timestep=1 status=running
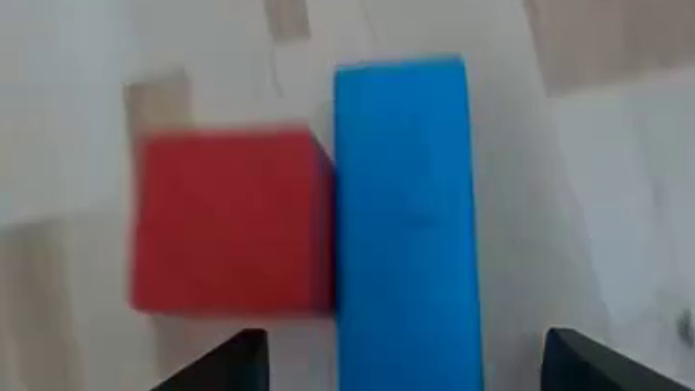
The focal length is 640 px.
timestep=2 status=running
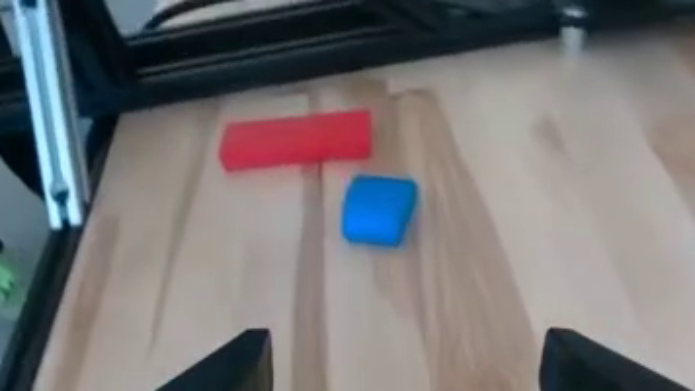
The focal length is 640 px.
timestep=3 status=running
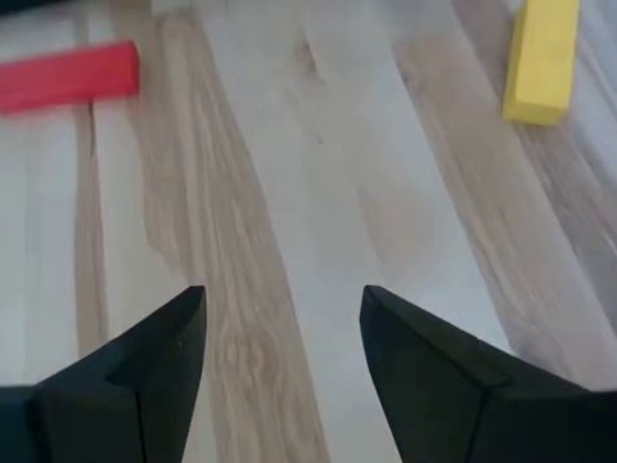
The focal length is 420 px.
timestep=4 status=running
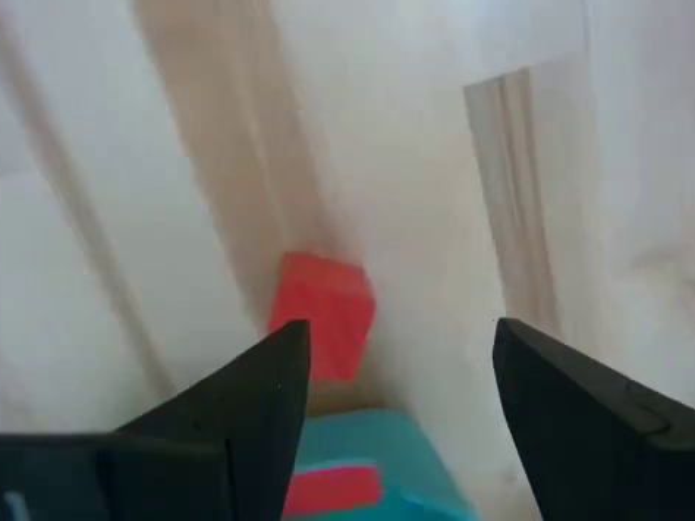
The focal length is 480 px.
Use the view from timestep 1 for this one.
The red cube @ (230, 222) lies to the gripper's left.
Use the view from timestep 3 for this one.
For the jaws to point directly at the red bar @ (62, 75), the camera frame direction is up.
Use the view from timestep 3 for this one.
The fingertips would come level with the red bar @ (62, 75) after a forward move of 0.17 m.
